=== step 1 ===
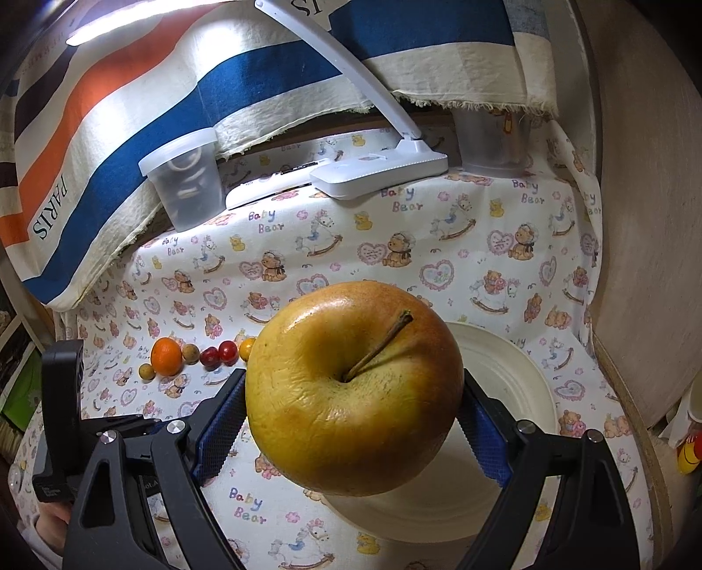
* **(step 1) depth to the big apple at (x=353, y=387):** 8.0 cm
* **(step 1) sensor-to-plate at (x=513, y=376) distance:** 19.1 cm
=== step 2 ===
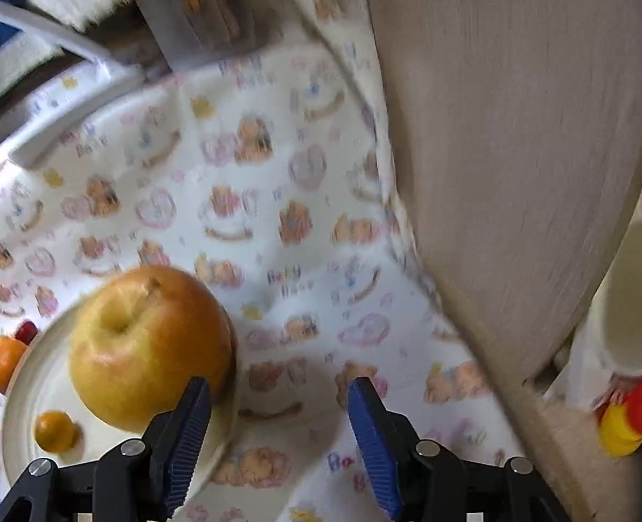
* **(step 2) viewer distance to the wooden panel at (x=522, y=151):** 12.5 cm
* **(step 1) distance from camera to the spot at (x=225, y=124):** 23.3 cm
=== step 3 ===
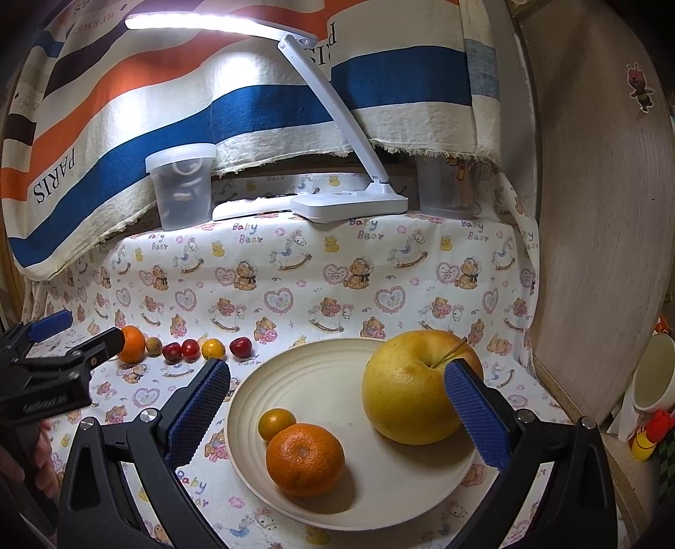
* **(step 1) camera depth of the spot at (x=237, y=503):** 15.1 cm
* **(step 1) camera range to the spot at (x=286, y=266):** 27.9 cm
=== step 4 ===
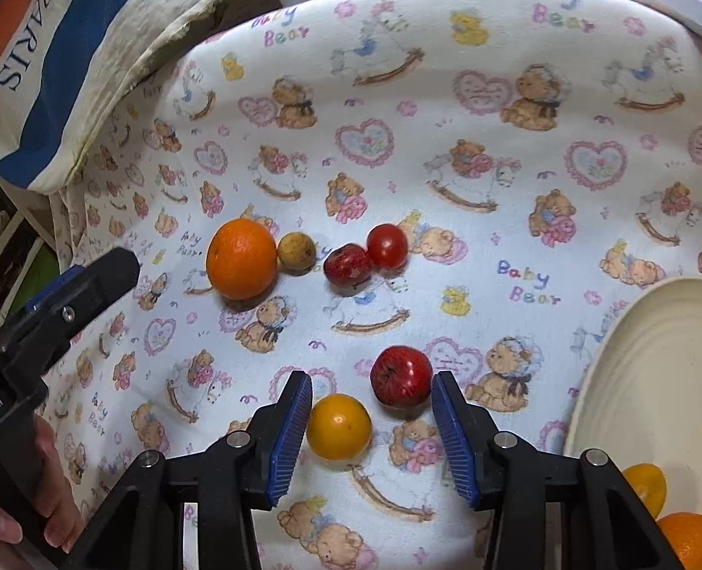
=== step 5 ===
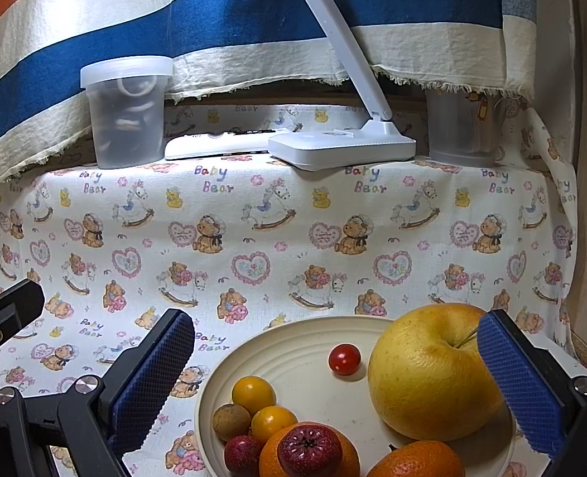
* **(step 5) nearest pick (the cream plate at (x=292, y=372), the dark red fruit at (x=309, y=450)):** the dark red fruit
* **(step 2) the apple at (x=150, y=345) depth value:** 11.7 cm
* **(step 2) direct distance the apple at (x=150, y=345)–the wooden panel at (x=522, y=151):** 18.2 cm
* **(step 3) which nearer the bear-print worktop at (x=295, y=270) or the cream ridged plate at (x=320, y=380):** the cream ridged plate
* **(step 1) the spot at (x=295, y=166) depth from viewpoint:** 32.2 cm
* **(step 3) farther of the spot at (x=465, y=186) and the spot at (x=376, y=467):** the spot at (x=465, y=186)
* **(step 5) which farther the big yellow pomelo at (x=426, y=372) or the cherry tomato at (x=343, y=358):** the cherry tomato
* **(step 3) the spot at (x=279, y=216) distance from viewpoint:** 30.2 cm
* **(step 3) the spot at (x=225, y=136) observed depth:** 27.5 cm
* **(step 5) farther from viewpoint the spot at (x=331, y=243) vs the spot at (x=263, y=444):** the spot at (x=331, y=243)
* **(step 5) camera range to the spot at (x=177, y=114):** 39.1 cm
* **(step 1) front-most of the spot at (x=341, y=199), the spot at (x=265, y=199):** the spot at (x=341, y=199)
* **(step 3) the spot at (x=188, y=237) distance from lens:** 27.4 cm
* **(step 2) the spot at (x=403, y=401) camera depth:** 17.1 cm
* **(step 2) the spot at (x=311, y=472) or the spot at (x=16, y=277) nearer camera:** the spot at (x=311, y=472)
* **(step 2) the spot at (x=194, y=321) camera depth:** 13.1 cm
